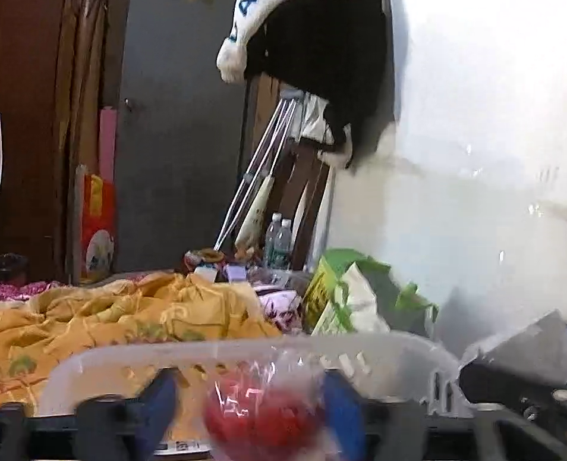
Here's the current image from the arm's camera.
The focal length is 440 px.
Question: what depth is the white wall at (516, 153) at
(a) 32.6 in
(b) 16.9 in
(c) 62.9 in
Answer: a

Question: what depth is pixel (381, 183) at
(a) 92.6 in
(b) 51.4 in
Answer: b

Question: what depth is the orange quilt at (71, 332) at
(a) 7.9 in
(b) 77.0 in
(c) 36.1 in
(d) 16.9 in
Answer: c

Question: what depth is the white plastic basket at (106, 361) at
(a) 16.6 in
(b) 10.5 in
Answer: b

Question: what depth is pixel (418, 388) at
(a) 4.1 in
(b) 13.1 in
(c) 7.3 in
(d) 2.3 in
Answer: b

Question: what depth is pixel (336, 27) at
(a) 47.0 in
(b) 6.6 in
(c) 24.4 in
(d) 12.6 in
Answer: a

